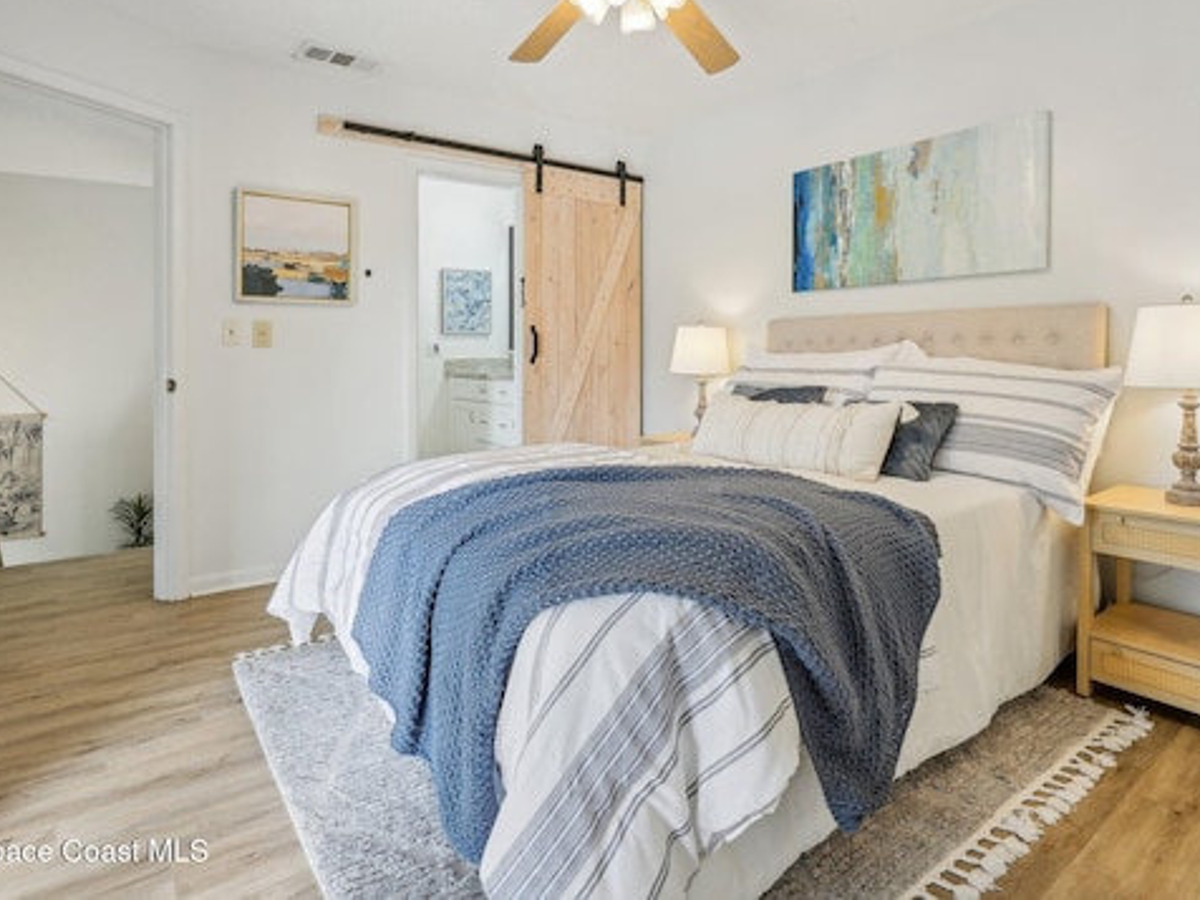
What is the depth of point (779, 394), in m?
2.971
